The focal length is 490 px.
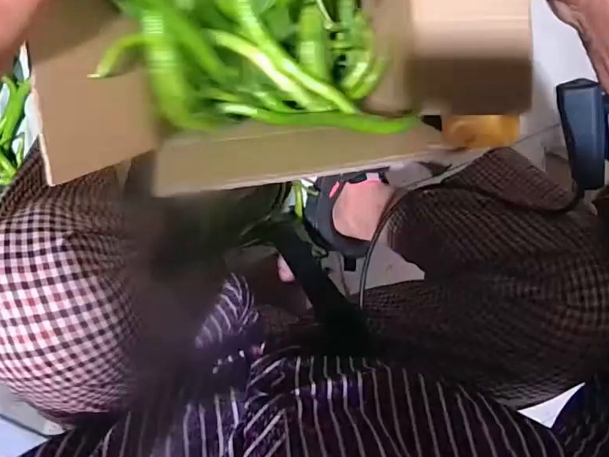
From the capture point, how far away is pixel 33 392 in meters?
0.226

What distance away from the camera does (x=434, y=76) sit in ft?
1.053

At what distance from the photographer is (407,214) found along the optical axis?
1.655ft

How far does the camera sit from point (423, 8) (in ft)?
1.018

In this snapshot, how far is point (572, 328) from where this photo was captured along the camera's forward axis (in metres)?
0.283

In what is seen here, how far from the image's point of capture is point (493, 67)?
1.004 feet

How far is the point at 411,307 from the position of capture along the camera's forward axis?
0.433m

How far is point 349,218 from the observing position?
0.609 metres
